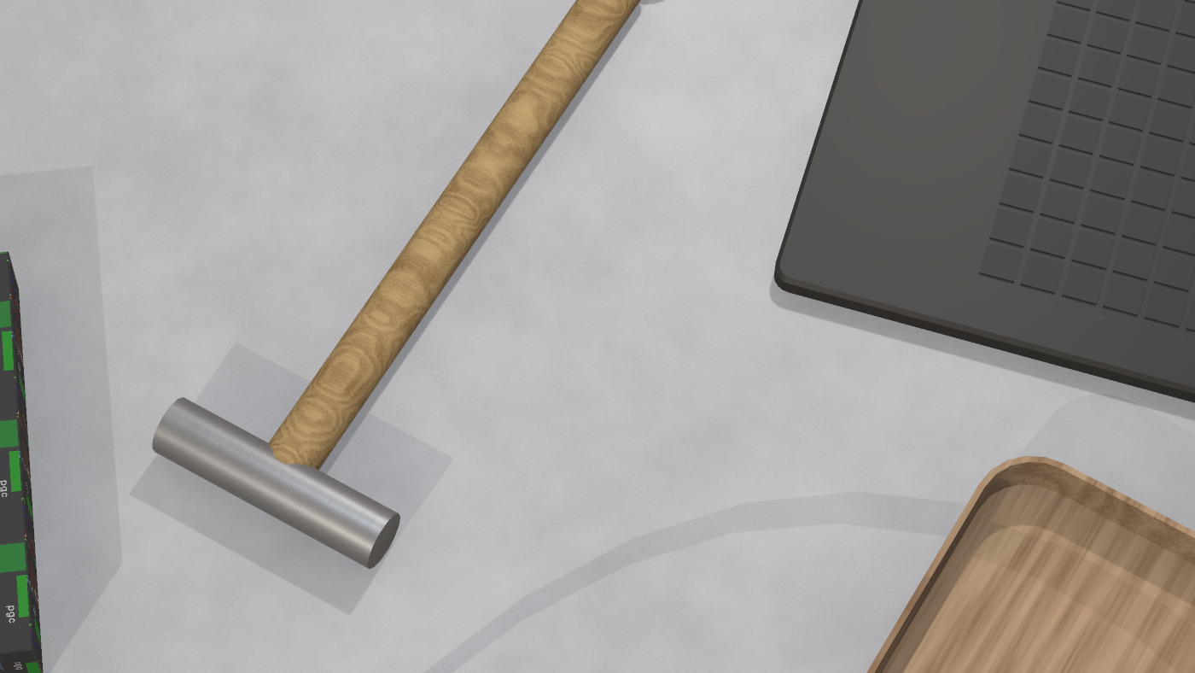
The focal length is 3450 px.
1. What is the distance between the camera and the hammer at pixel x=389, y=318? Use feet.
5.0
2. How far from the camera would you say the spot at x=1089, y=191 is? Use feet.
5.1
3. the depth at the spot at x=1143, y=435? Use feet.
5.0
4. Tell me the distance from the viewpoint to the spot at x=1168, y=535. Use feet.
4.9
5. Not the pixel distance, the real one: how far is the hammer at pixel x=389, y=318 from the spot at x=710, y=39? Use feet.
0.7
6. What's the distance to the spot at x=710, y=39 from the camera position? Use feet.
5.3
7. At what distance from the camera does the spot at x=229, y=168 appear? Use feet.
5.2
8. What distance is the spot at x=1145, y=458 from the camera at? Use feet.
5.0
